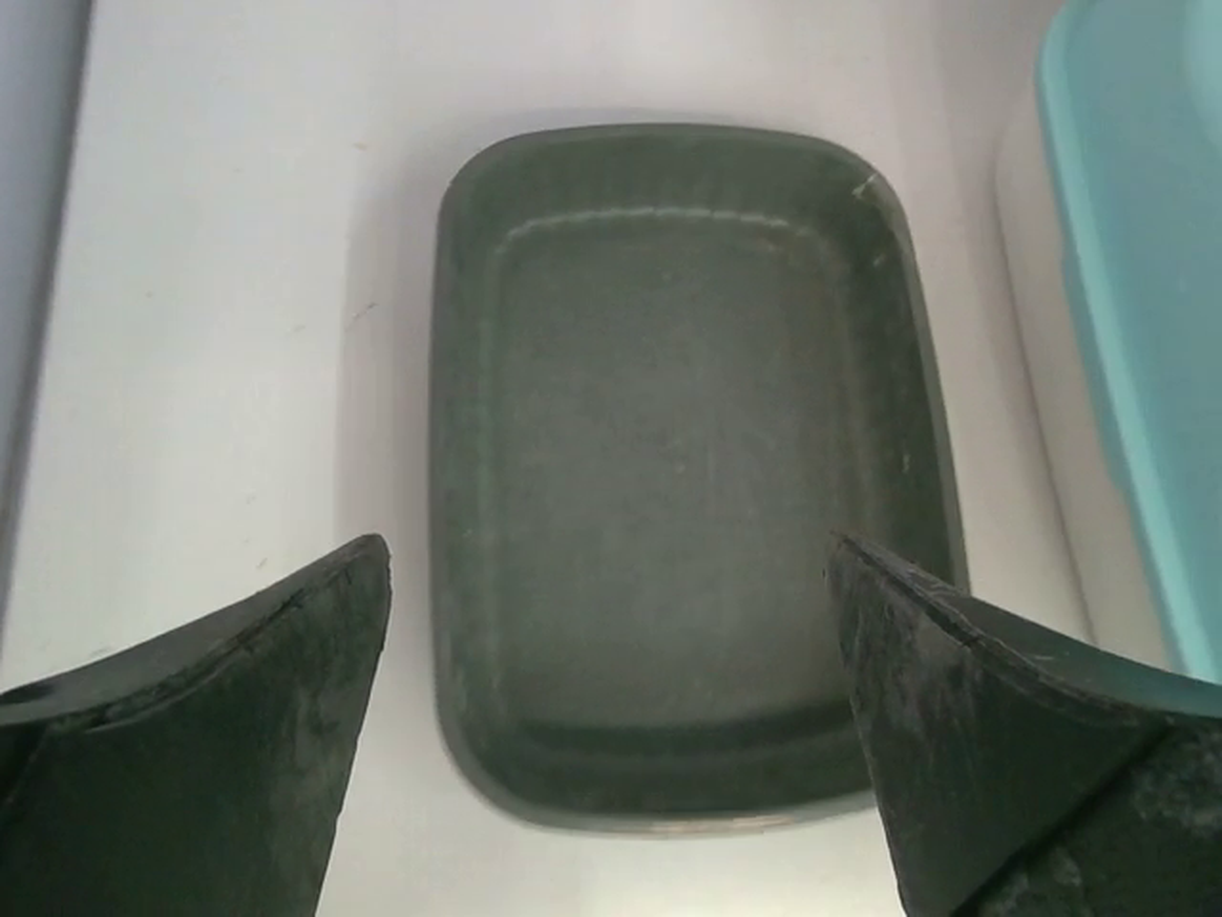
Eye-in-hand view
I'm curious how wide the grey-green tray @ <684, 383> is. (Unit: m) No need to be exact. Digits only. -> 0.26
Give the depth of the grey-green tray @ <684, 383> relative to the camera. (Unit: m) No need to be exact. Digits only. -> 0.44
